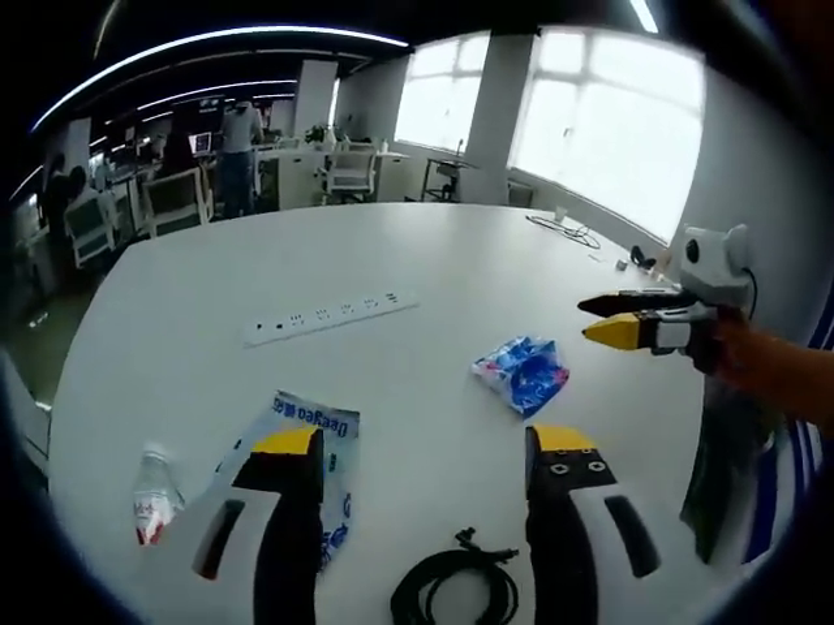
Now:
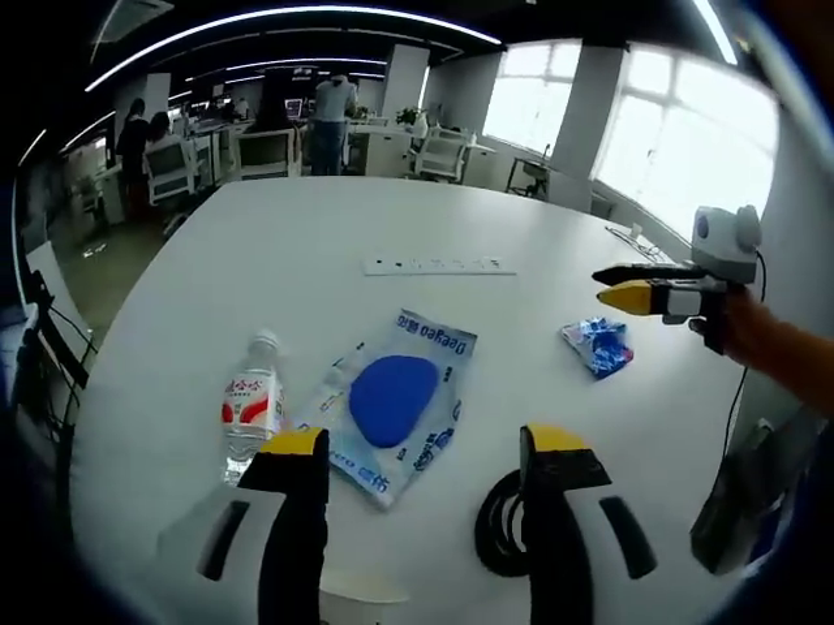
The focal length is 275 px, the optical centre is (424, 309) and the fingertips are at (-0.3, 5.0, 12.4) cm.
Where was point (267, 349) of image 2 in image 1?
[156, 463]
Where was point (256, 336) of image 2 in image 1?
[144, 451]
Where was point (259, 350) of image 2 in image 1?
[150, 466]
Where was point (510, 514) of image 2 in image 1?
[428, 598]
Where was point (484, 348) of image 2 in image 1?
[373, 420]
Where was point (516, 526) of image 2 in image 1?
[437, 608]
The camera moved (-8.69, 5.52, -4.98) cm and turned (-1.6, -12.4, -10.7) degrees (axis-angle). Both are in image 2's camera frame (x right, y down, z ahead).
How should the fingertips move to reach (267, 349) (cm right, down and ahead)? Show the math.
In image 1: (156, 463)
Lens distortion: too large to triangulate
Depth by eye ≈ 23.3 cm
Right of the camera ≈ -15.2 cm
Down from the camera ≈ 3.8 cm
From the fingertips = (right, down, depth) - fingertips = (-15.2, 3.8, 23.3) - (-0.3, 5.0, 12.4) = (-14.9, -1.2, 10.9) cm
Is that point where the fingertips would close? no
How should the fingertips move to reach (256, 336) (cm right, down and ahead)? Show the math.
In image 1: (144, 451)
Lens distortion: too large to triangulate
Depth by eye ≈ 23.3 cm
Right of the camera ≈ -16.6 cm
Down from the camera ≈ 2.6 cm
From the fingertips = (right, down, depth) - fingertips = (-16.6, 2.6, 23.3) - (-0.3, 5.0, 12.4) = (-16.3, -2.4, 10.9) cm
Is that point where the fingertips would close? no
